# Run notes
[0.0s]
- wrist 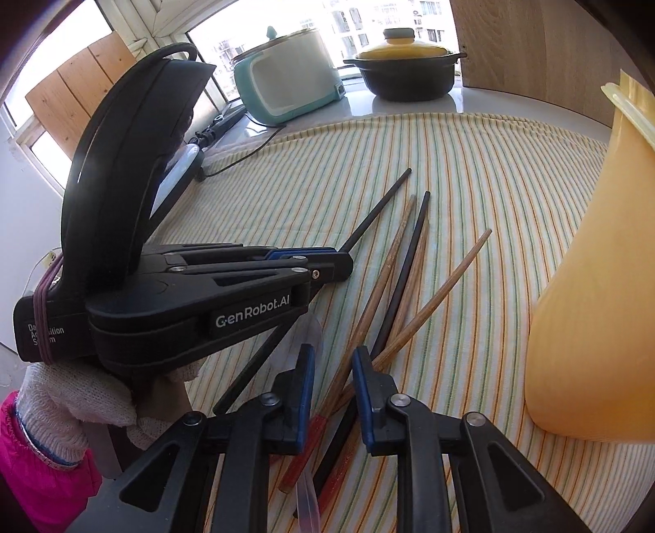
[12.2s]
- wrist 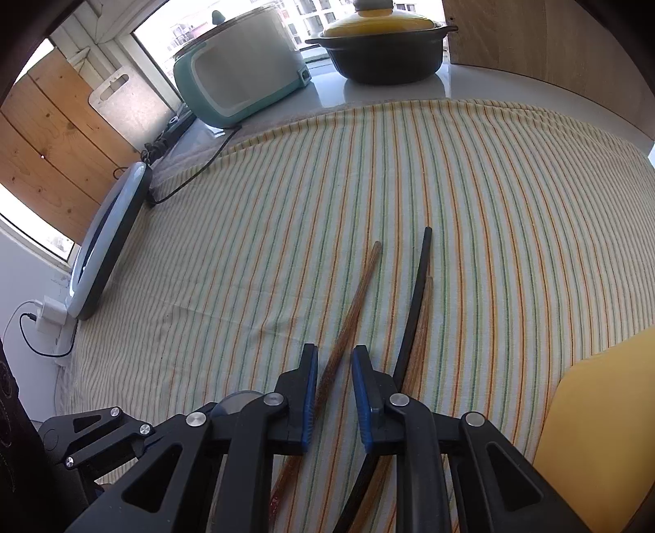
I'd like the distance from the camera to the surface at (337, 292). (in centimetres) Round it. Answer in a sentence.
From the viewpoint of this photo, the surface at (337, 292) is 14 cm away.
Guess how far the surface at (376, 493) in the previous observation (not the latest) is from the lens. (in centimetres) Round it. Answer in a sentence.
The z-distance from the camera to the surface at (376, 493) in the previous observation (not the latest) is 10 cm.
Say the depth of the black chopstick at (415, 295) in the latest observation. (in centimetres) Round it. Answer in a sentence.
The depth at the black chopstick at (415, 295) in the latest observation is 13 cm.
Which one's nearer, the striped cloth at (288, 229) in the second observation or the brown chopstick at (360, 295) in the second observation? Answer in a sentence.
Out of the striped cloth at (288, 229) in the second observation and the brown chopstick at (360, 295) in the second observation, closest to the camera is the brown chopstick.
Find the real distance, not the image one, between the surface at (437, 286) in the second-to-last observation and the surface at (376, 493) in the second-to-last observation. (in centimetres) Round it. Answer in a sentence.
distance from the surface at (437, 286) in the second-to-last observation to the surface at (376, 493) in the second-to-last observation is roughly 13 cm
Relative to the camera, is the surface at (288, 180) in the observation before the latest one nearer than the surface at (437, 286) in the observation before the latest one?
no
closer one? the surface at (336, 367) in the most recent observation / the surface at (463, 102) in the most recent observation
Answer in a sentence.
Of the surface at (336, 367) in the most recent observation and the surface at (463, 102) in the most recent observation, the camera is closer to the surface at (336, 367) in the most recent observation.
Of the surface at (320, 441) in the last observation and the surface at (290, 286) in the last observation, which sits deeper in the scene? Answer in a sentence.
Between the surface at (320, 441) in the last observation and the surface at (290, 286) in the last observation, the one lying at greater depth is the surface at (290, 286) in the last observation.
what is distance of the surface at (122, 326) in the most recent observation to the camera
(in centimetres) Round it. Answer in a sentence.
Looking through the camera, the surface at (122, 326) in the most recent observation is about 19 cm away.
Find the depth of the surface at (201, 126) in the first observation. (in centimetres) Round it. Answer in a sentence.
The distance from the camera to the surface at (201, 126) in the first observation is 51 cm.
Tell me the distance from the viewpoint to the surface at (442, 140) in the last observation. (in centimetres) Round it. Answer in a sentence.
The range from the camera to the surface at (442, 140) in the last observation is 16 cm.
